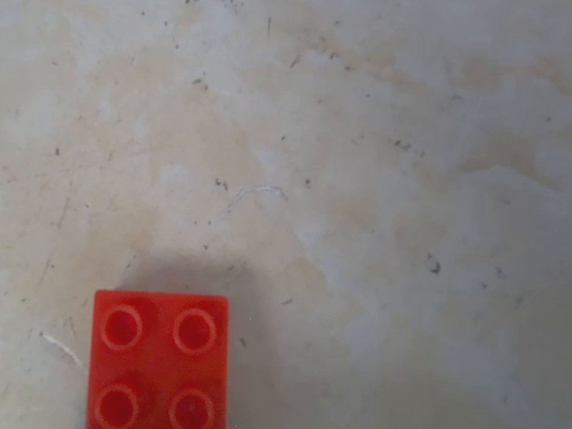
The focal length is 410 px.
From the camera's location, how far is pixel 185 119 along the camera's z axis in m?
0.118

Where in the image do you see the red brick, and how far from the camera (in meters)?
[159, 367], 0.087 meters

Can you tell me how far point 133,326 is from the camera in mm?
87

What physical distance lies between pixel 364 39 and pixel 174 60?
0.057m

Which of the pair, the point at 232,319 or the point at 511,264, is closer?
the point at 232,319

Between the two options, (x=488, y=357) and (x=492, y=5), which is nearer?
(x=488, y=357)

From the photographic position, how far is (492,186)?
5.36 inches

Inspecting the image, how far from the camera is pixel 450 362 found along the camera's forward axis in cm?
12.4

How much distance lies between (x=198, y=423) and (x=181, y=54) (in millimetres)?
95

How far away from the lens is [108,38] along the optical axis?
11.7 centimetres

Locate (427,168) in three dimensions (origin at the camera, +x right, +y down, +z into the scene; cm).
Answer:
(3.7, -1.2, 13.3)

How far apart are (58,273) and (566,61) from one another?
15.7cm

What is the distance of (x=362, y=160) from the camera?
12.9 centimetres

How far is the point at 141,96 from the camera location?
0.381ft

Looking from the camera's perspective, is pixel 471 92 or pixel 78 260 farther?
pixel 471 92

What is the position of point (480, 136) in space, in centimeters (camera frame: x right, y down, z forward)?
(5.1, -2.0, 13.8)

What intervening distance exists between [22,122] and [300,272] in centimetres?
9.0

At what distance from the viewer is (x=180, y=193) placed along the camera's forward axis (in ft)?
0.374
